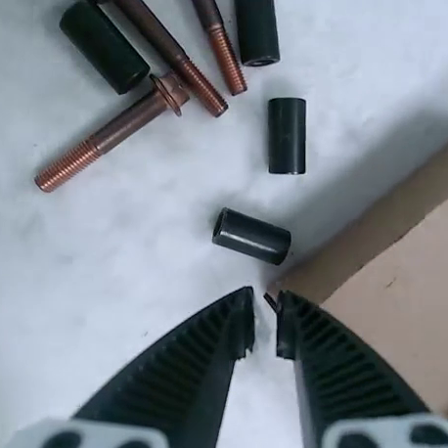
Actual length of the short black cylindrical sleeve @ <250, 236>, please.
A: 2.2 centimeters
B: 3.6 centimeters
C: 5.8 centimeters
D: 9.4 centimeters
B: 3.6 centimeters
distance camera the short black cylindrical sleeve @ <250, 236>
A: 88.0 centimeters
B: 42.1 centimeters
C: 183.9 centimeters
D: 20.1 centimeters
D: 20.1 centimeters
What width must the gripper clear to close on the short black cylindrical sleeve @ <250, 236> in cm?
1.7 centimeters
